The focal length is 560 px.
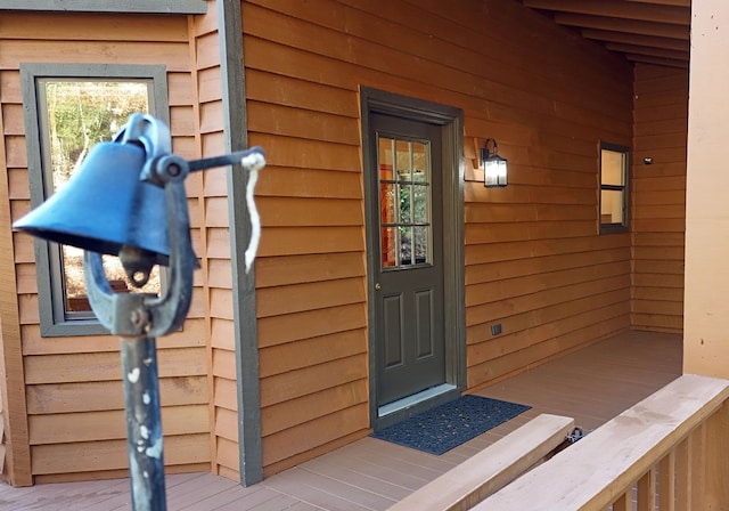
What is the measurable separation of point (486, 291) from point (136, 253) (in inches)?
155

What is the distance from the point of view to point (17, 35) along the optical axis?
2658 millimetres

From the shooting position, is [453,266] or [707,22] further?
[453,266]

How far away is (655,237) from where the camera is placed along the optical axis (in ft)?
21.3

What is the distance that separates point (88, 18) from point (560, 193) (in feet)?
13.7

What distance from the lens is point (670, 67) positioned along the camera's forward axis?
632 centimetres

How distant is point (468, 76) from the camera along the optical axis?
4.17 m

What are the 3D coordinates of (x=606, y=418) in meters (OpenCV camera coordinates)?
(1.56, 1.04, 3.64)

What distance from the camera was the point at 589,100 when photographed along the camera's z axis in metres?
5.78

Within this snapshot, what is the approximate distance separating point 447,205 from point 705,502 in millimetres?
2672

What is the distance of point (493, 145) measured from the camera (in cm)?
441

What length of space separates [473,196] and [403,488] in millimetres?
2273

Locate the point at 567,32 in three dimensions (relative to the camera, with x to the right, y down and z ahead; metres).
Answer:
(1.95, -2.14, 5.42)

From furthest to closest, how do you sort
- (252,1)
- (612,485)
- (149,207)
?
(252,1) > (612,485) > (149,207)

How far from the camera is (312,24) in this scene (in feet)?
9.92

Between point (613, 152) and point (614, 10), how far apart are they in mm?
2064

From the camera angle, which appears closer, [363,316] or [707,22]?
[707,22]

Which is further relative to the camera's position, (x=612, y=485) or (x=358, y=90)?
(x=358, y=90)

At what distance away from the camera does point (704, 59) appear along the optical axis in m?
1.59

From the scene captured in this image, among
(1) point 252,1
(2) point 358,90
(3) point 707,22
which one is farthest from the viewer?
(2) point 358,90

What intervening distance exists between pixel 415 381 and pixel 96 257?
3361 millimetres

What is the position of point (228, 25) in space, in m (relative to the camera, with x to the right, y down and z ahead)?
(-0.63, -1.07, 2.63)

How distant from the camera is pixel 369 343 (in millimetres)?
3373
